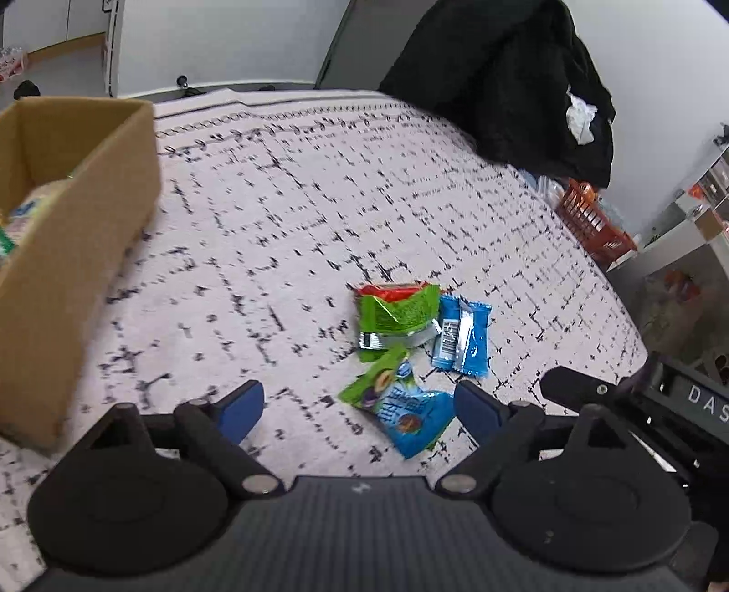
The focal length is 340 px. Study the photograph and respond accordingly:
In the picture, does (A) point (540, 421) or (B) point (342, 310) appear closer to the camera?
(A) point (540, 421)

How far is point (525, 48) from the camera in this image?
359 millimetres

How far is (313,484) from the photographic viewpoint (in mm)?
60

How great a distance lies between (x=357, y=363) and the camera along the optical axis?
0.716ft

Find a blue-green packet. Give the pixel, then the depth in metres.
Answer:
[403,405], 0.184 metres

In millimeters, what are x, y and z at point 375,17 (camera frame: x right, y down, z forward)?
(61, -1145, 989)

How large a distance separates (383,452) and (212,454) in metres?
0.138

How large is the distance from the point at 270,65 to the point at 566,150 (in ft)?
4.026

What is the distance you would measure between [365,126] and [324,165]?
126mm

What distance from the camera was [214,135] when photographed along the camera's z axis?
0.972 ft

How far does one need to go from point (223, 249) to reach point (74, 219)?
0.416 feet

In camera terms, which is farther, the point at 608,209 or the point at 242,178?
the point at 608,209

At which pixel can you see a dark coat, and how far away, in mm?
(501, 82), 391 mm

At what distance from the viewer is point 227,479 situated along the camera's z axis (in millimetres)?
61

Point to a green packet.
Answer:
(395, 313)

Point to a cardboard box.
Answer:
(68,254)

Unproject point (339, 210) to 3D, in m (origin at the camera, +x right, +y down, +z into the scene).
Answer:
(-0.018, -0.083, 0.293)

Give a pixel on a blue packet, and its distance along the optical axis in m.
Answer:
(463, 334), 0.240 m

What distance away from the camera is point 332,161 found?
33.1 centimetres

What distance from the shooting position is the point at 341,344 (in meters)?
0.222

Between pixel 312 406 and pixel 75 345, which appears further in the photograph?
pixel 312 406

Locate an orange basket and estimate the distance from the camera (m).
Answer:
[592, 223], 0.435 m

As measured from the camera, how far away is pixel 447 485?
6.0 centimetres
